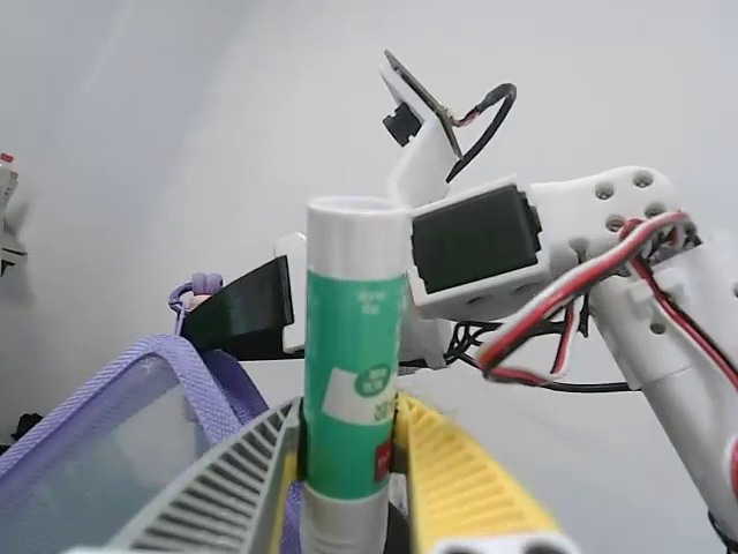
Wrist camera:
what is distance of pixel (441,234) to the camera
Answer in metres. 0.173 metres
